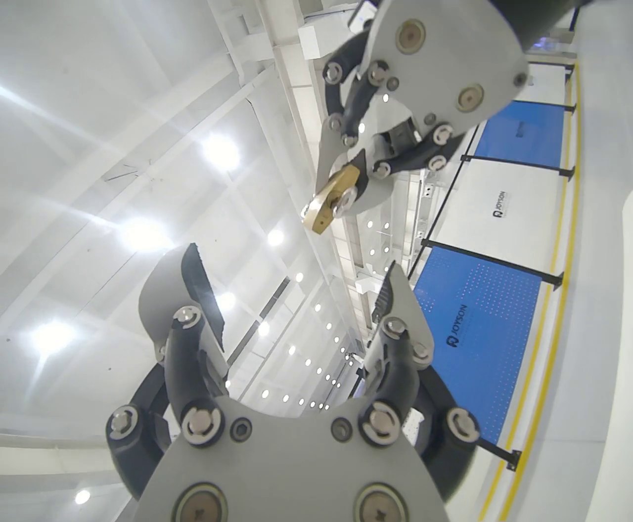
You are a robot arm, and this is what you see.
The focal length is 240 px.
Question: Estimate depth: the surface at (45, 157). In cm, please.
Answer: The camera is 490.8 centimetres from the surface at (45, 157).

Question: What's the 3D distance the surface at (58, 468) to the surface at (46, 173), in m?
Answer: They're about 6.881 metres apart.

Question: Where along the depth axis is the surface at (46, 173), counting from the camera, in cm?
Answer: Around 502.8 centimetres.

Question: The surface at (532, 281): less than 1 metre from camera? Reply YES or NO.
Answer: NO

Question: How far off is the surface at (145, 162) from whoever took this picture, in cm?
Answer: Close to 656.6 centimetres.

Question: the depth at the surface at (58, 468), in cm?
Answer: 470.6 centimetres from the camera.

